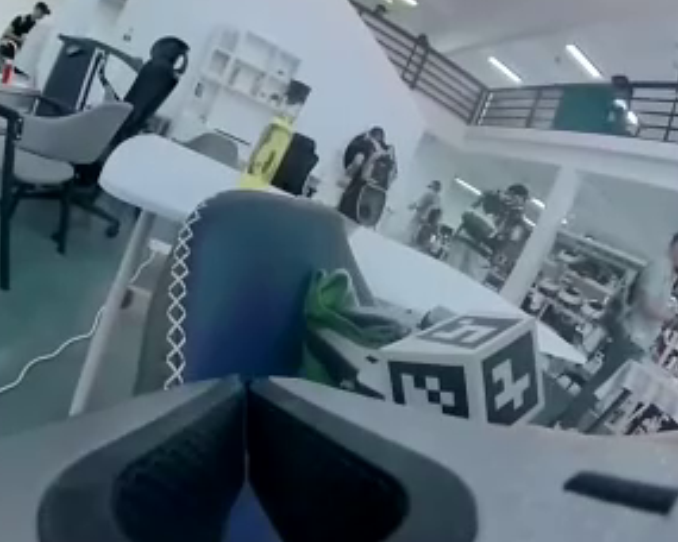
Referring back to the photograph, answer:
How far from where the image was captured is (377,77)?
13.034ft

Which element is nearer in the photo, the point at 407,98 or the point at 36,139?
the point at 36,139

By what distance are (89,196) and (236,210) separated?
202.7 centimetres

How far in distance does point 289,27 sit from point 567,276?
4286 mm

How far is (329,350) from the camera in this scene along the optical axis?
0.306m

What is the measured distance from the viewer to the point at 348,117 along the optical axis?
4.002m

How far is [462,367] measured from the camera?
0.210 meters

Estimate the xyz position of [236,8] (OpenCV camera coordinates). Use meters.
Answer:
(-0.929, -2.712, 2.971)

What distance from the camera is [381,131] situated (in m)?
4.188

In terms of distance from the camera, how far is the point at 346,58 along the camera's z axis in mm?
3700

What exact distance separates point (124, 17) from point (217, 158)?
2.398 m

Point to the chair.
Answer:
[246, 284]

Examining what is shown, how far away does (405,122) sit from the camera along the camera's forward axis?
4.398m

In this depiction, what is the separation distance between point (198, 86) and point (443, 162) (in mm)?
4372

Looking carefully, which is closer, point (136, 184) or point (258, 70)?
point (136, 184)

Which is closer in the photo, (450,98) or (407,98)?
(407,98)

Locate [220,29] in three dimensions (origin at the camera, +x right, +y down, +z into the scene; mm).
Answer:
(-1110, -2468, 2985)

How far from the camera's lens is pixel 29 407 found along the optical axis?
28.20 inches
